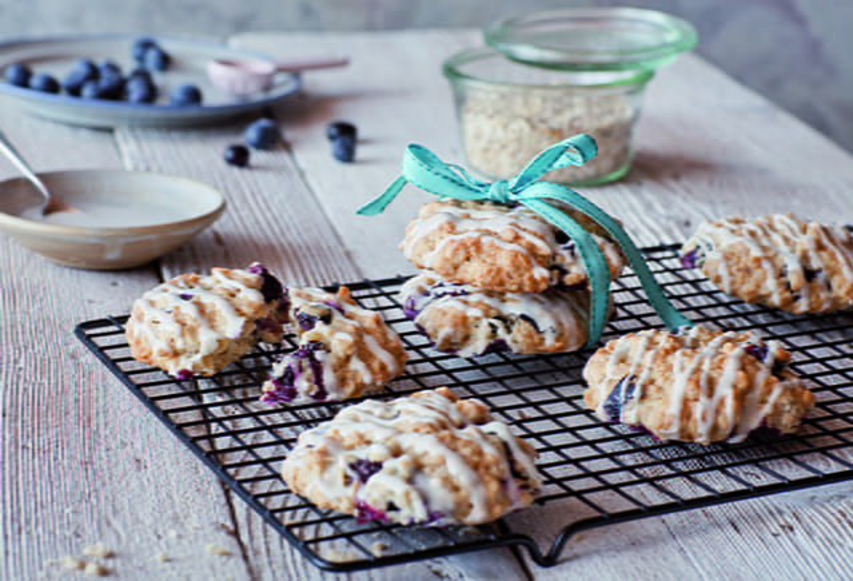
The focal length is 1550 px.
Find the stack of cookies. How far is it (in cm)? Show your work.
Location: (499, 278)
Edges: (406, 257), (614, 278)
Size in pixels = sqrt((614 - 406)^2 + (278 - 257)^2) = 209 px
Real size ≈ 7.2 cm
Depth = focal length * real size / size in pixels = 1550 * 7.2 / 209 = 53.4 cm
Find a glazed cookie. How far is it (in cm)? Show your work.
Location: (415, 462)
Edges: (287, 460), (533, 465)
Size in pixels = sqrt((533 - 287)^2 + (465 - 460)^2) = 246 px
Real size ≈ 7.2 cm
Depth = focal length * real size / size in pixels = 1550 * 7.2 / 246 = 45.4 cm
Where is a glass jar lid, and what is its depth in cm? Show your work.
Location: (592, 38)
Edges: (485, 35), (696, 38)
Size in pixels = sqrt((696 - 485)^2 + (38 - 35)^2) = 211 px
Real size ≈ 10.5 cm
Depth = focal length * real size / size in pixels = 1550 * 10.5 / 211 = 77.1 cm
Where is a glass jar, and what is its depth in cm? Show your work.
Location: (561, 88)
Edges: (459, 128), (694, 32)
Size in pixels = sqrt((694 - 459)^2 + (128 - 32)^2) = 254 px
Real size ≈ 11.8 cm
Depth = focal length * real size / size in pixels = 1550 * 11.8 / 254 = 72.0 cm
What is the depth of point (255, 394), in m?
0.520
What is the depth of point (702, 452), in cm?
49.7
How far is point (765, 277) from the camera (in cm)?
57.3
